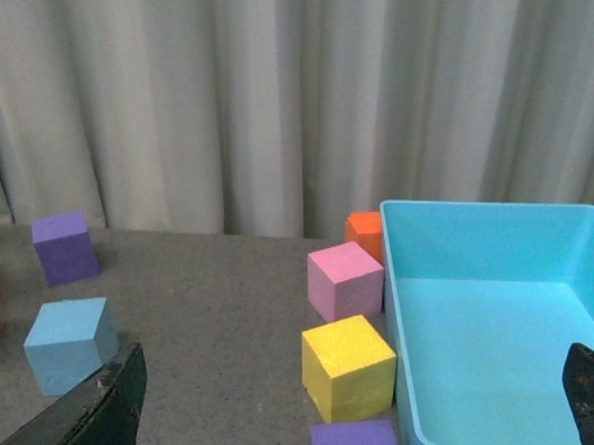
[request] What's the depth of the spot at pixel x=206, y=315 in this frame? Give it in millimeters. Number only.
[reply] 554
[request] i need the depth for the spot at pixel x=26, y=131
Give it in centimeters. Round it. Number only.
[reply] 64
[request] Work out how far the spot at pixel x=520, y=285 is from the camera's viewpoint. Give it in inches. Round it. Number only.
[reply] 23
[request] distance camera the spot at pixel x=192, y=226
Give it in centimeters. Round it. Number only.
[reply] 71
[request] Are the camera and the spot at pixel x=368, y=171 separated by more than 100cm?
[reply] no
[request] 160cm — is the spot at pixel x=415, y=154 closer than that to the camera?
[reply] yes
